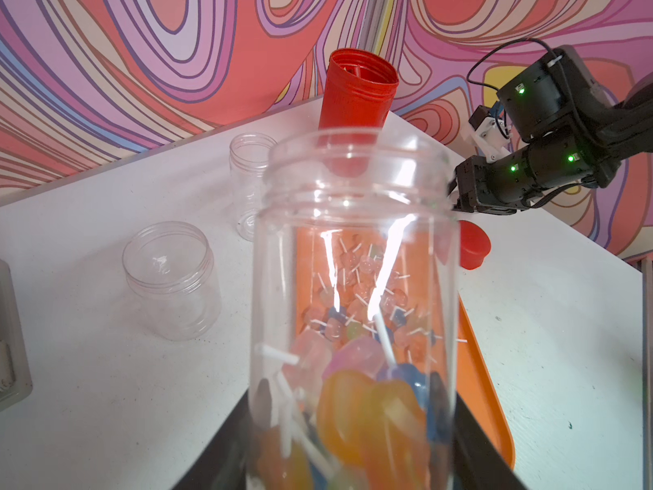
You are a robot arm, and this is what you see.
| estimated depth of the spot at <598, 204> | 52.7 centimetres |
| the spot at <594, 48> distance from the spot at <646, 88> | 32.1 centimetres |
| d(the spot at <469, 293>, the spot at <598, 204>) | 39.4 centimetres |
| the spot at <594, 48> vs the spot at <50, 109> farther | the spot at <594, 48> |
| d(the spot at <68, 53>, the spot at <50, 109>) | 6.7 centimetres |
